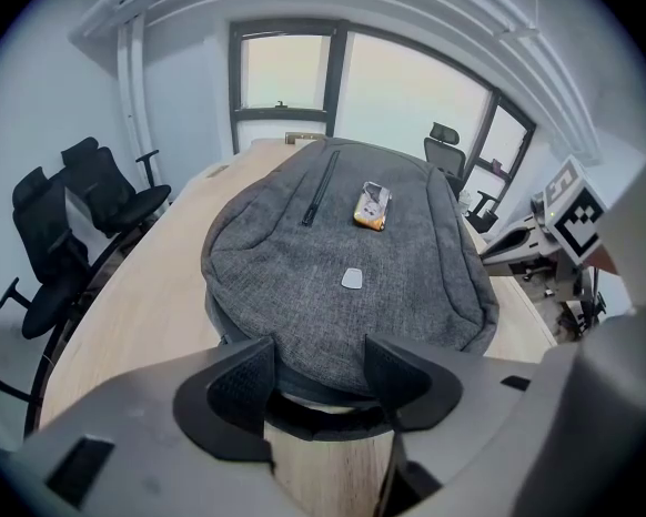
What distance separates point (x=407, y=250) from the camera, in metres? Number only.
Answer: 0.190
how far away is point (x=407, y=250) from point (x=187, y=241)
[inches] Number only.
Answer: 11.5
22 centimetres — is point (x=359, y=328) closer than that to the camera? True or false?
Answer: True.
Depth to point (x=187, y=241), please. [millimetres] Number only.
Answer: 194
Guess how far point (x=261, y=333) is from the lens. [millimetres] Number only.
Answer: 100
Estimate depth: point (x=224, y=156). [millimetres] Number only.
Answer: 1182
